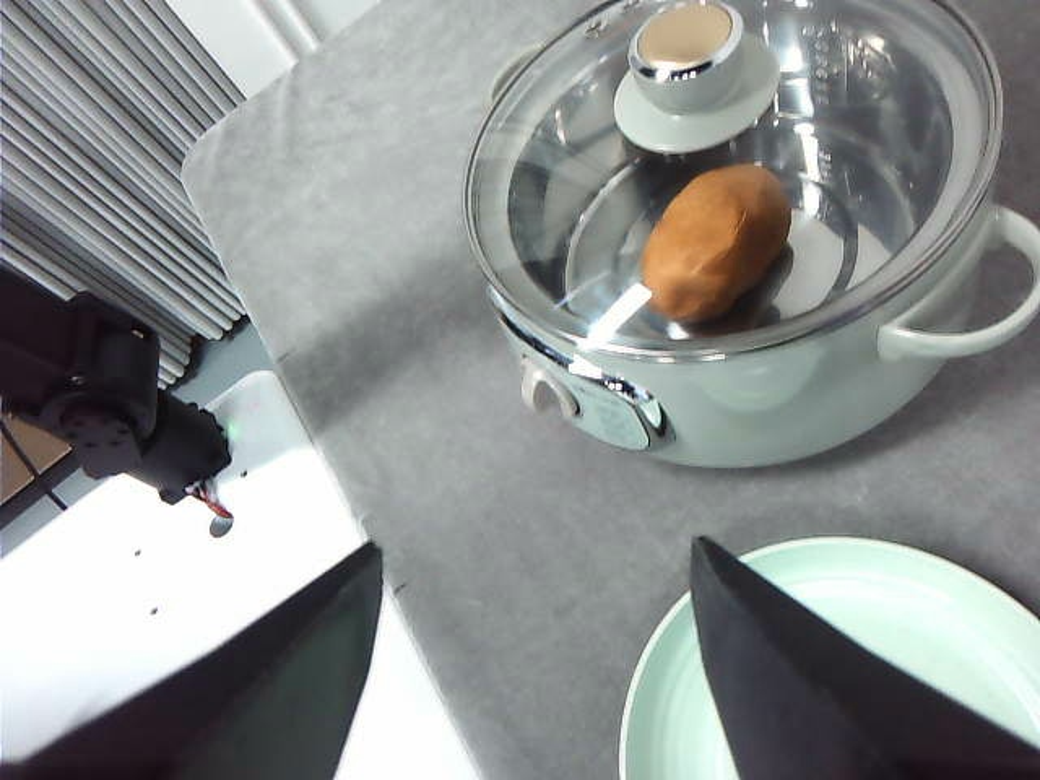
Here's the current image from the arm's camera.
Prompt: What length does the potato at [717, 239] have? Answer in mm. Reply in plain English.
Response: The actual length of the potato at [717, 239] is close to 91 millimeters.

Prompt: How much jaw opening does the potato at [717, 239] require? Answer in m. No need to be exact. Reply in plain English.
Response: To fit around the potato at [717, 239], the fingers should spread 0.06 meters.

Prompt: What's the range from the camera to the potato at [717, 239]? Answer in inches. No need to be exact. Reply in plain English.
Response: In camera coordinates, the potato at [717, 239] has a depth of 14 inches.

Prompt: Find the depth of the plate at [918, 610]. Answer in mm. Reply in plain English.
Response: In this image, the depth of the plate at [918, 610] is roughly 339 millimeters.

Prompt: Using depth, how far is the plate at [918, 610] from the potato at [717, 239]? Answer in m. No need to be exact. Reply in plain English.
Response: A straight line from the plate at [918, 610] to the potato at [717, 239] would be 0.20 meters long.

